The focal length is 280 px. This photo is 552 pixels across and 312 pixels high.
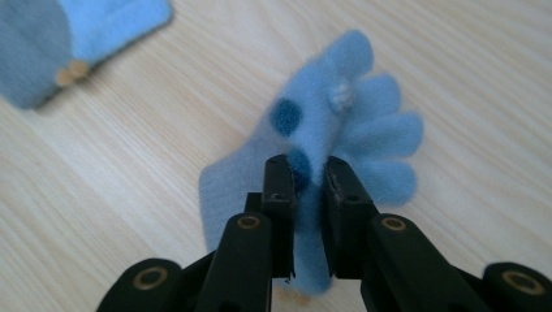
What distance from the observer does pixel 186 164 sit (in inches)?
6.35

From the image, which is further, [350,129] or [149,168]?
[149,168]

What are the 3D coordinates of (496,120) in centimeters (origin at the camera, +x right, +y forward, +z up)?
(12.3, 15.7, 2.0)

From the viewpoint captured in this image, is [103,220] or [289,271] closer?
[289,271]

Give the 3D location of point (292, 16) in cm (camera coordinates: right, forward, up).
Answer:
(1.0, 17.0, 8.5)

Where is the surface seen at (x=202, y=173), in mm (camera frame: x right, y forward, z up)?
(-41, 160, -10)

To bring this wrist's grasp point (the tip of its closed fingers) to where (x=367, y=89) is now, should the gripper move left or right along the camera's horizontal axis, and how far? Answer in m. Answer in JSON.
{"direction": "right", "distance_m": 0.033}

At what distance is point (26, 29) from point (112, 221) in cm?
12.1

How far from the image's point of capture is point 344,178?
0.276 feet

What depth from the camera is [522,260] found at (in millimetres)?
146

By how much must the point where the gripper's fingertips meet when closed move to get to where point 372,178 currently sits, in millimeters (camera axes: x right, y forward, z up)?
(37, 20, -4)

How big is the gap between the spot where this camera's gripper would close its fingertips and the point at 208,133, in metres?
0.072

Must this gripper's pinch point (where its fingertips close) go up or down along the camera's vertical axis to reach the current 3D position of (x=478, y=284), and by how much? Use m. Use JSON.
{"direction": "down", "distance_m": 0.019}

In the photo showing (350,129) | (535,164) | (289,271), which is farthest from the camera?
(535,164)

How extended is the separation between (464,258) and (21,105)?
0.256m

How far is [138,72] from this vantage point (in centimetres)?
17.0

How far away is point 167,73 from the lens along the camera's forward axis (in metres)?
0.169

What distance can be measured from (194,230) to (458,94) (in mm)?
167

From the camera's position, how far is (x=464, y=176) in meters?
0.153

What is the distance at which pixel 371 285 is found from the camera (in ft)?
0.218

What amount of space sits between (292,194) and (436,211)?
0.368ft

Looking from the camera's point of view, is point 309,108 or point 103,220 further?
point 103,220

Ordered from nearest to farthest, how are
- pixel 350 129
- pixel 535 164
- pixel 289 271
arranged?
pixel 289 271, pixel 350 129, pixel 535 164

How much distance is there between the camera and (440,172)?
15.4 centimetres

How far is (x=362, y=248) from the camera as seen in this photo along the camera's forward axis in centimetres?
7.2

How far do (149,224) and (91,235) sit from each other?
0.033m

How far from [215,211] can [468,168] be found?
0.139m
